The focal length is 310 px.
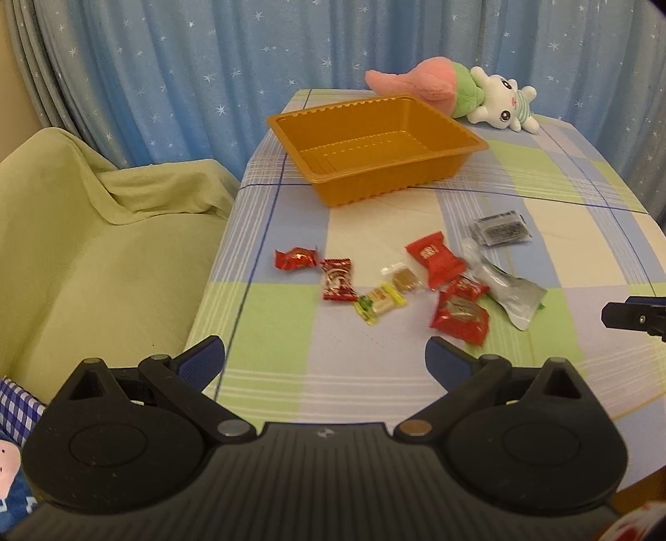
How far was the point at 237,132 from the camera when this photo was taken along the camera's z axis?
0.888 meters

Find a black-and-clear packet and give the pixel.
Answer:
(502,229)

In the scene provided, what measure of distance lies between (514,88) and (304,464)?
2.483ft

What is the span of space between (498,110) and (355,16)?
42.4 cm

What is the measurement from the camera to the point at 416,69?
532mm

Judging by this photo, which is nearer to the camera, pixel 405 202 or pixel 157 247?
pixel 405 202

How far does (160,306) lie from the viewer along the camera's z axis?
729mm

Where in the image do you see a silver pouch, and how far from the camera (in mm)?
(510,291), 281 mm

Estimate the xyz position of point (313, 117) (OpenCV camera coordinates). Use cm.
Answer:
(-2.1, -23.9, 46.9)

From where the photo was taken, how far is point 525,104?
1.740ft

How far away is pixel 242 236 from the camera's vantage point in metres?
0.378

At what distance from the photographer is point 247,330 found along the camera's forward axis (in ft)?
0.962

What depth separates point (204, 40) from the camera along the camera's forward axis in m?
0.635

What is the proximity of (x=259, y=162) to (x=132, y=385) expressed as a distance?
455mm

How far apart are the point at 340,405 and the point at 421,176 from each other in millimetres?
311

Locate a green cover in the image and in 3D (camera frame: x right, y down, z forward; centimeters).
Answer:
[104,250], at (-76.4, -4.8, 87.6)

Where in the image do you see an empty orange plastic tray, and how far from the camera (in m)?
[458,129], 0.416 m

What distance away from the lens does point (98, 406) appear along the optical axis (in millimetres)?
56

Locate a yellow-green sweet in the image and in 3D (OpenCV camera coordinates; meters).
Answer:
(380,303), at (0.052, 0.037, 0.295)

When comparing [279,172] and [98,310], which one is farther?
[98,310]

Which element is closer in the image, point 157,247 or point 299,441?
point 299,441

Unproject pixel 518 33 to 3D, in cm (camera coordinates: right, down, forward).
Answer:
(53.8, -64.6, 56.0)
